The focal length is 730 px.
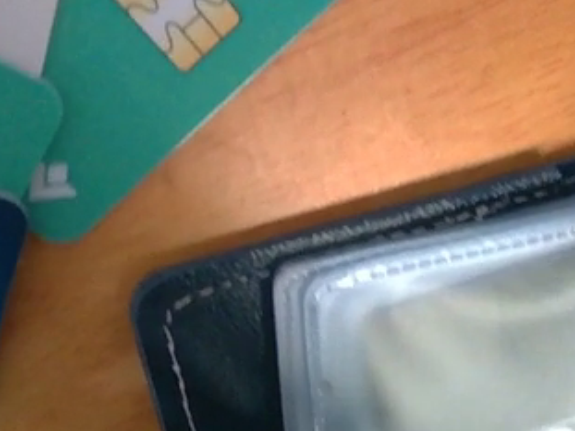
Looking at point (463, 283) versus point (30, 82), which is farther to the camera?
point (463, 283)

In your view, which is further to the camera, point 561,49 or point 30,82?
point 561,49

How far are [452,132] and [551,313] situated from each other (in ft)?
0.095

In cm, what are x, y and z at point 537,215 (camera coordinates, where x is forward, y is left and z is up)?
(9.1, -3.2, 0.0)

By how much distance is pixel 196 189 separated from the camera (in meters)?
0.082

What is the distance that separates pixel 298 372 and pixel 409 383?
1.6 cm

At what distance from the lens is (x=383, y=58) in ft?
0.274

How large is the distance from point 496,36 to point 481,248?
26 millimetres

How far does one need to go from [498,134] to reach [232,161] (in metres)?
0.036

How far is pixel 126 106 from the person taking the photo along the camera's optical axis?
0.075 m

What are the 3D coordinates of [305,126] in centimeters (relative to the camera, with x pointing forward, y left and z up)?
(8.4, -0.2, 1.0)

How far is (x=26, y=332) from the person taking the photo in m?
0.082

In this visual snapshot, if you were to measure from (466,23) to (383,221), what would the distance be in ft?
0.084

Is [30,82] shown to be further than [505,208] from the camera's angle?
No

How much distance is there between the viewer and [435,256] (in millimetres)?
89

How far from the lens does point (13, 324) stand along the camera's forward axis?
0.081 m

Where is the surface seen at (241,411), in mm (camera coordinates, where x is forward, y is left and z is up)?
(92, 6, -25)

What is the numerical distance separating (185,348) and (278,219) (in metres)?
0.019

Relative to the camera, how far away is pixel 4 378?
0.272ft

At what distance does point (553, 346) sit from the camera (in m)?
0.098

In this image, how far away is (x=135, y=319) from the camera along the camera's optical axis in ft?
0.278
